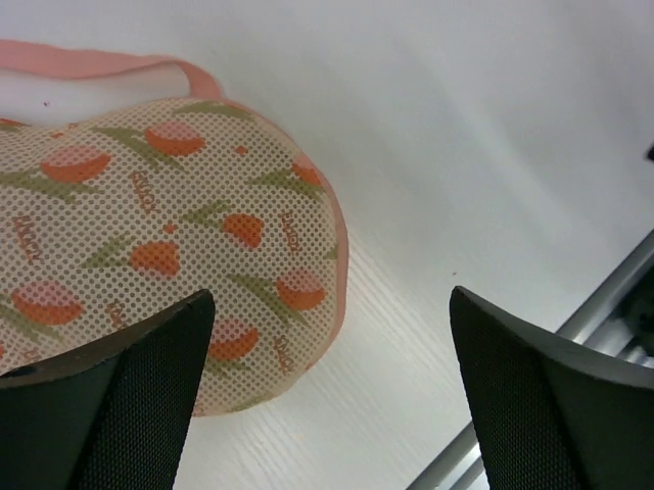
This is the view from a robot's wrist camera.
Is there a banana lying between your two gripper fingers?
No, there is no banana between my gripper fingers.
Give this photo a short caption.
Gripper over a printed mesh bag
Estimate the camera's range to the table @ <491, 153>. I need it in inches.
11.9
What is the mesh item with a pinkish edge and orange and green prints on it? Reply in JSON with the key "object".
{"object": "mesh bag"}
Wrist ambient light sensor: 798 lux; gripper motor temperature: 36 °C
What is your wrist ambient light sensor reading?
My wrist ambient light sensor reads 798 lux.
